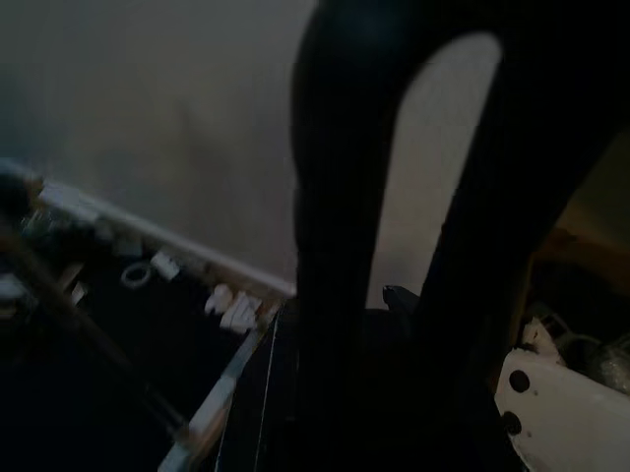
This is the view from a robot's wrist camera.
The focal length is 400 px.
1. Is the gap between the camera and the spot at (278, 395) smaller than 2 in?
No
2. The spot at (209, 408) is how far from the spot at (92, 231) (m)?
approx 0.465 m
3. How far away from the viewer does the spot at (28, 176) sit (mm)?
It's 908 mm away.
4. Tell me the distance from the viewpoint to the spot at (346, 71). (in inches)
Maybe 2.5 in.
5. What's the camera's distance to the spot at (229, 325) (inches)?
About 29.4 in.
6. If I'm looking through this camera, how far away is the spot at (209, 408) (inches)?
I'd say 25.9 in.
